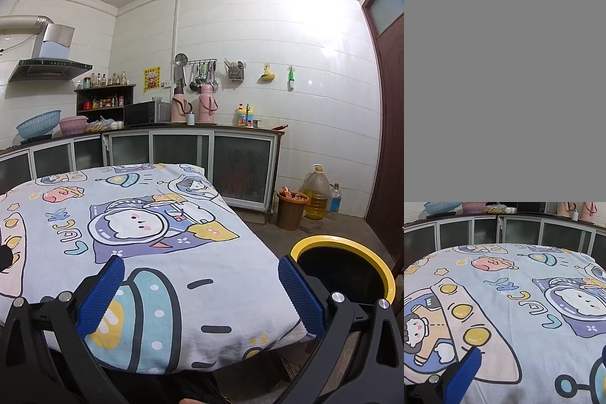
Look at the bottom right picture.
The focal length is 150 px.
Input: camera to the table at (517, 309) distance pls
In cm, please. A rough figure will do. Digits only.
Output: 30
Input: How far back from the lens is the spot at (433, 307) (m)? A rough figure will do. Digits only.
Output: 0.31
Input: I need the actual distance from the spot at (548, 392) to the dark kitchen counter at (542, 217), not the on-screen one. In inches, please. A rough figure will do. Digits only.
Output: 65
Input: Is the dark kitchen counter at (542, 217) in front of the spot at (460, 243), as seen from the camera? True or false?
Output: true
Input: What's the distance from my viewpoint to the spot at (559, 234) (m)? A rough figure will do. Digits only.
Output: 1.38
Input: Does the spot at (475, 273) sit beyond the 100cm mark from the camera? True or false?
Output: false
